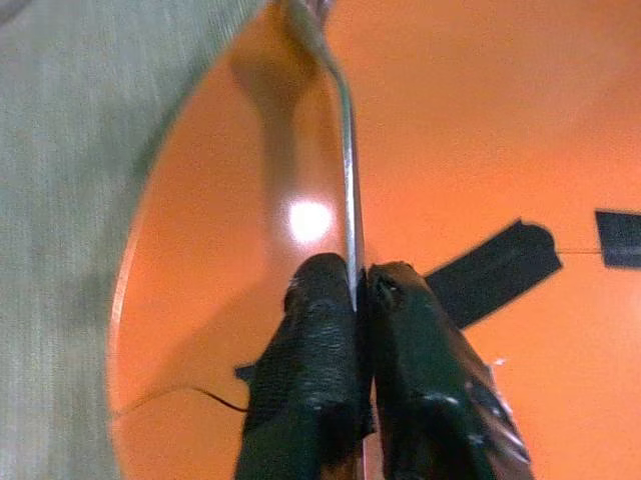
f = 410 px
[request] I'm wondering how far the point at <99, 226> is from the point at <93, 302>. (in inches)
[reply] 0.9 inches
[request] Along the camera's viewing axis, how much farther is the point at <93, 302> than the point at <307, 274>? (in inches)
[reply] 1.7 inches
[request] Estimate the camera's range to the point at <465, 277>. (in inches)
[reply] 4.7 inches
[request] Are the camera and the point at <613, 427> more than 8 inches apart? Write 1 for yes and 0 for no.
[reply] 0
